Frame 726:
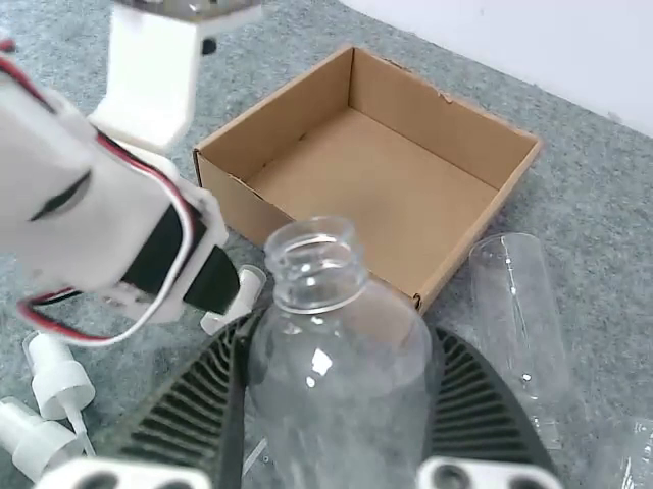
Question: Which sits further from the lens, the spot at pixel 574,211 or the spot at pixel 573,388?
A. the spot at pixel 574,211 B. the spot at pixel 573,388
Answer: A

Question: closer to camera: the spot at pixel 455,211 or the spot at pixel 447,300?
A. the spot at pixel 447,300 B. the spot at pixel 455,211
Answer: A

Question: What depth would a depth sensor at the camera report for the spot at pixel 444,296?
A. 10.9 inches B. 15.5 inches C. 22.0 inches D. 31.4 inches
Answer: A

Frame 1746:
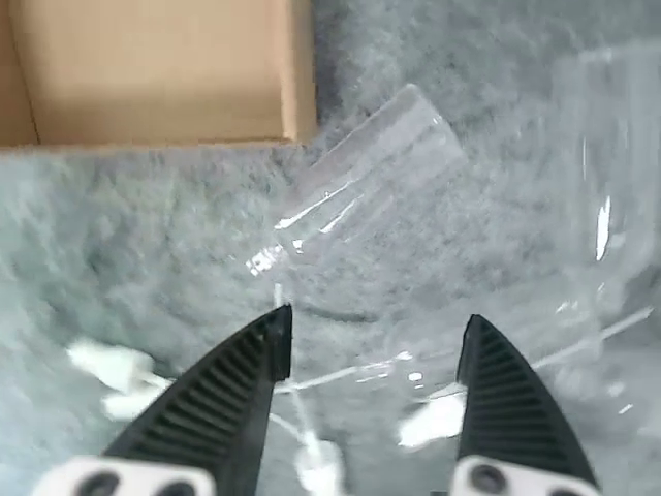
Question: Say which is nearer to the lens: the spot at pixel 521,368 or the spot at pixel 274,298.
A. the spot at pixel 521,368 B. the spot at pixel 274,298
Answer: A

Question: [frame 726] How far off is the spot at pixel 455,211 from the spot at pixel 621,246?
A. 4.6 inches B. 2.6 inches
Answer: A

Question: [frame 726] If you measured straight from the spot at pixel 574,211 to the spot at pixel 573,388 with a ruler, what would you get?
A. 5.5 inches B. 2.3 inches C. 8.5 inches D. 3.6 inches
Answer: A

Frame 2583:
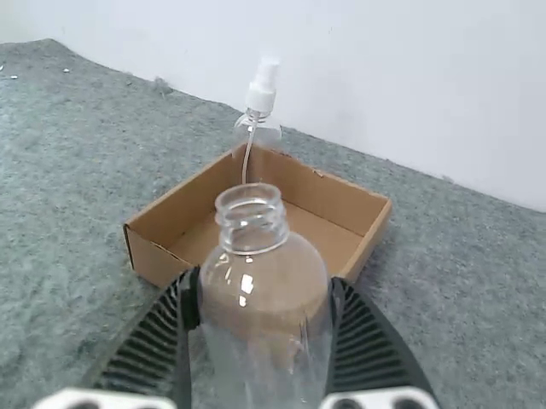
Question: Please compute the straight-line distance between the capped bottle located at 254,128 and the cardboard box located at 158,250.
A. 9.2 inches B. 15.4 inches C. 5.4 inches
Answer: C

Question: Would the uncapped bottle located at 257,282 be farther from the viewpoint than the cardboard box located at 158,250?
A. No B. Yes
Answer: A

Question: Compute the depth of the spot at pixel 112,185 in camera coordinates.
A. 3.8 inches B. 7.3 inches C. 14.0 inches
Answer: C

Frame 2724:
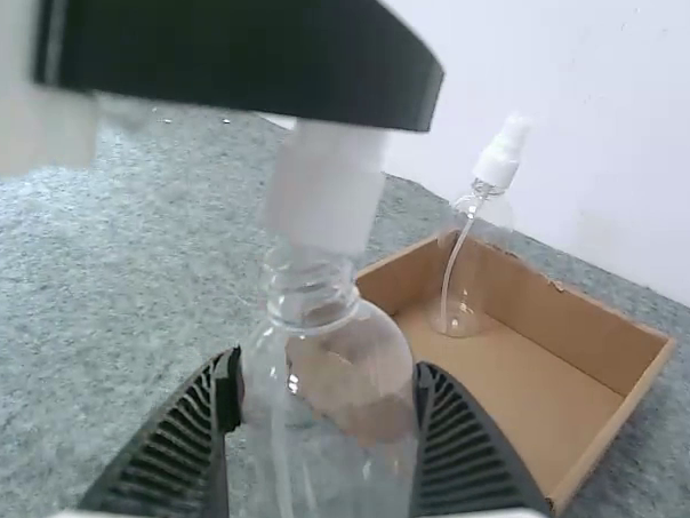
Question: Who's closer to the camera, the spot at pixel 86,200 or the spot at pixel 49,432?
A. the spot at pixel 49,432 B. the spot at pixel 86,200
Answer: A

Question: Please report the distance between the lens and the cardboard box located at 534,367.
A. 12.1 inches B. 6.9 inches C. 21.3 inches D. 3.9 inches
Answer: A

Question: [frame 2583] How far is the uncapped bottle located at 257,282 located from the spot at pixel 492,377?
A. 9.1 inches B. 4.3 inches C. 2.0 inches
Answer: A

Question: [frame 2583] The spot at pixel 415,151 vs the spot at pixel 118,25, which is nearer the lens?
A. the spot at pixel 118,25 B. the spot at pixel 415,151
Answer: B

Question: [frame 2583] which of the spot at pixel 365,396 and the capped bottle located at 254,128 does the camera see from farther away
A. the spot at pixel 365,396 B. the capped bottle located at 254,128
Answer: B

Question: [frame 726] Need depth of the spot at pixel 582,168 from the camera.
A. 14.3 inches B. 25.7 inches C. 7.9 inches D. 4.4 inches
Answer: A

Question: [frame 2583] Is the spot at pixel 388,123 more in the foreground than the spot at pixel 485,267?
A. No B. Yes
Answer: A

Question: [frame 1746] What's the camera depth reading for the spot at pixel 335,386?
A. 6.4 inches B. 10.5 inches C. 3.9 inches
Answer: B

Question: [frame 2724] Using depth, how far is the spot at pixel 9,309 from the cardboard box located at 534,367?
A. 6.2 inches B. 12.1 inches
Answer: B

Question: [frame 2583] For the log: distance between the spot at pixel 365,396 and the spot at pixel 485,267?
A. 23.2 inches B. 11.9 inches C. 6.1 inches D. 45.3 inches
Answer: B

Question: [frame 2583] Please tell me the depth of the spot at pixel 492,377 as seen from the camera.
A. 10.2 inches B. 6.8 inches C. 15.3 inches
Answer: A

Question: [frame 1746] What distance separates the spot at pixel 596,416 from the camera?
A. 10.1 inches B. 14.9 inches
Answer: A

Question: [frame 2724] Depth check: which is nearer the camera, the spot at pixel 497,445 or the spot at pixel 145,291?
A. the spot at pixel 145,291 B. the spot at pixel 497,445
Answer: B

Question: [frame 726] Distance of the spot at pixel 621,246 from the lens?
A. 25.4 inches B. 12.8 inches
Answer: B

